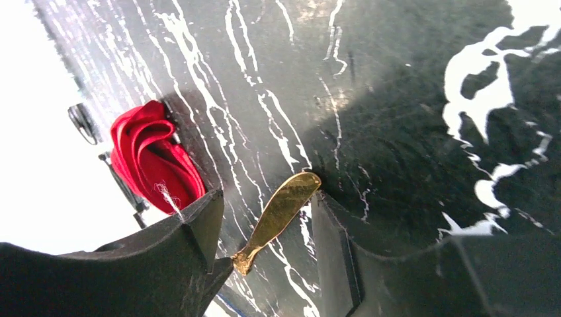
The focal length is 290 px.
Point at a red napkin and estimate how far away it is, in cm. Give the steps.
Pixel: (152, 159)
Edges: (126, 112), (167, 192)
Apparent size = √((167 - 126)² + (192 - 112)²) = 90 px
True size ≈ 8.3 cm
Distance from the camera = focal length × true size / apparent size = 290 × 8.3 / 90 = 26.7 cm
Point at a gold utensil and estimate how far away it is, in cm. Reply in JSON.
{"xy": [284, 205], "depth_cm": 16.4}
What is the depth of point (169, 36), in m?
0.182
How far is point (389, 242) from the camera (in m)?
0.078
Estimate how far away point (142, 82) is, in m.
0.259
